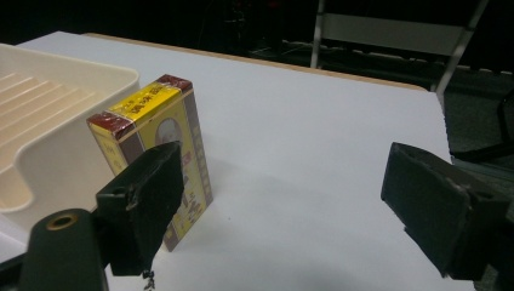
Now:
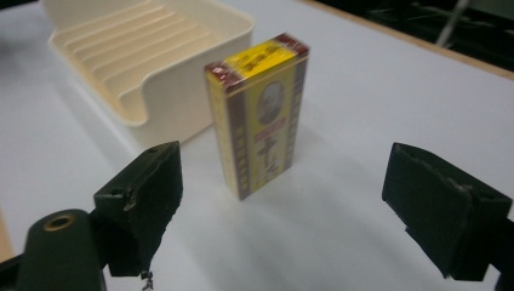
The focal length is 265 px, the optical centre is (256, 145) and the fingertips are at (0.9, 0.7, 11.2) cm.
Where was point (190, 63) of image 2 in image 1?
[74, 124]
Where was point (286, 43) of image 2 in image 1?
[168, 82]
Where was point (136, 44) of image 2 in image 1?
[1, 121]
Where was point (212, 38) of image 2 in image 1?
[97, 96]
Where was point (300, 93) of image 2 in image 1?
[197, 126]
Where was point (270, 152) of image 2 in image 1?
[186, 190]
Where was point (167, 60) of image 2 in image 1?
[47, 129]
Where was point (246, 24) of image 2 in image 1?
[132, 77]
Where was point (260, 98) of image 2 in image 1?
[157, 137]
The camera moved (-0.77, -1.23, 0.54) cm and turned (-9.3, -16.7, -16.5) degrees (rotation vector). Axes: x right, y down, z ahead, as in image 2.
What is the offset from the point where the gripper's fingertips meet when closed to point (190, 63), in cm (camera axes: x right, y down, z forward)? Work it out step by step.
In image 1: (74, 124)
Lens distortion: small
Without the rotation = (74, 124) rotated by (9.3, 16.7, 16.5) degrees = (183, 50)
Parallax in y = 50 - 63 = -13 px
Pixels from centre = 50 - 145 = -95 px
Depth = (focal length * move down - pixels from centre * move ahead) / parallax = (265 * (-1.23) - (-95) * 0.54) / (-13) = (-325.95 - (-51.3)) / (-13) = -274.65 / (-13) = 21.1 cm
Right of the camera = (x - centre x) * depth / focal length = (190 - 256) * 21.1 / 265 = -5.3 cm
Down from the camera = (y - centre y) * depth / focal length = (63 - 145) * 21.1 / 265 = -6.5 cm
Offset = (right, down, depth) - fingertips = (-5.3, -6.5, 21.1) - (0.9, 0.7, 11.2) = (-6.2, -7.2, 9.9) cm
Would the fingertips close on that exact spot? no
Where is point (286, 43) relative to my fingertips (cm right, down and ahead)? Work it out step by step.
In image 1: (168, 82)
Lens distortion: small
Without the rotation = (168, 82) rotated by (9.3, 16.7, 16.5) degrees = (272, 26)
Parallax in y = 26 - 43 = -17 px
Pixels from centre = 26 - 145 = -119 px
Depth = (focal length * move down - pixels from centre * move ahead) / parallax = (265 * (-1.23) - (-119) * 0.54) / (-17) = (-325.95 - (-64.26)) / (-17) = -261.69 / (-17) = 15.4 cm
Right of the camera = (x - centre x) * depth / focal length = (286 - 256) * 15.4 / 265 = 1.7 cm
Down from the camera = (y - centre y) * depth / focal length = (43 - 145) * 15.4 / 265 = -5.9 cm
Offset = (right, down, depth) - fingertips = (1.7, -5.9, 15.4) - (0.9, 0.7, 11.2) = (0.8, -6.6, 4.2) cm
Would the fingertips close on that exact spot? no
